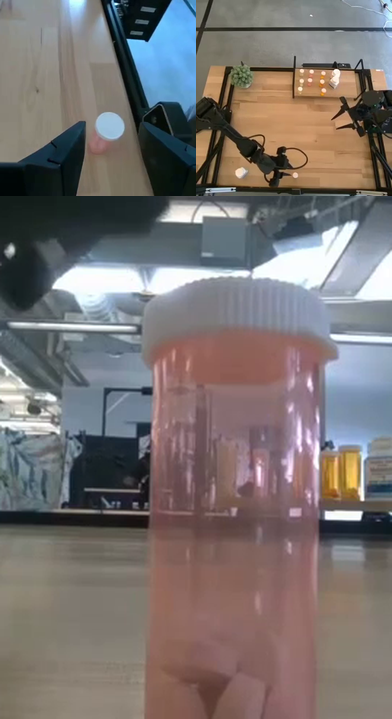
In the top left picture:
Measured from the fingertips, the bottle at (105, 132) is 5.6 centimeters away.
